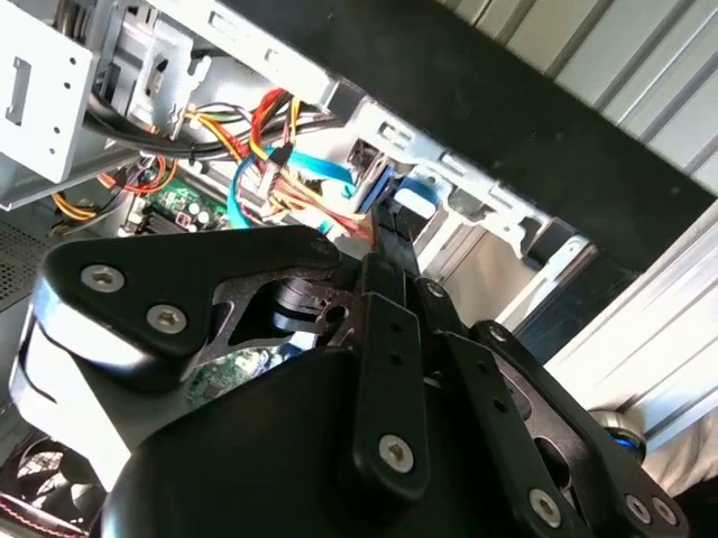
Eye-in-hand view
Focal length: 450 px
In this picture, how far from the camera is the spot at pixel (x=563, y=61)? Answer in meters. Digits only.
0.287
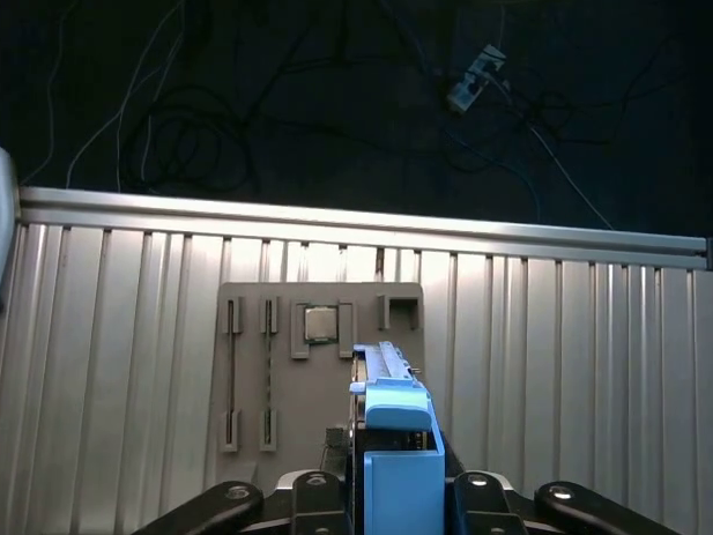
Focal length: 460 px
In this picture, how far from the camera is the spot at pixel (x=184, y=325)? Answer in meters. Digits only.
0.461
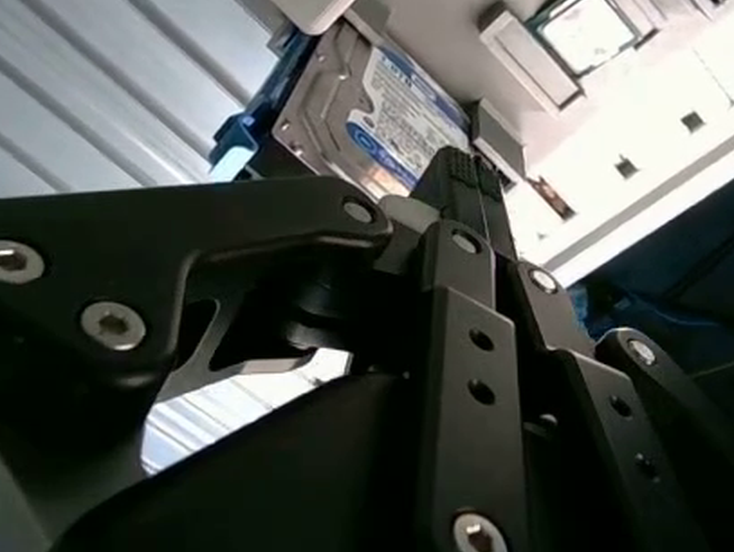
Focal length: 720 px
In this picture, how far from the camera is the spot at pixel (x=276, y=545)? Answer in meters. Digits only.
0.066
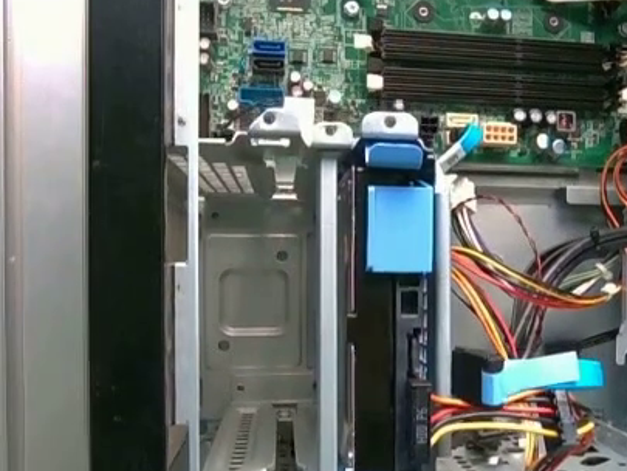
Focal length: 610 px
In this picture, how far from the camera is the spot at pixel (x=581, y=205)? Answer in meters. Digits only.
0.343
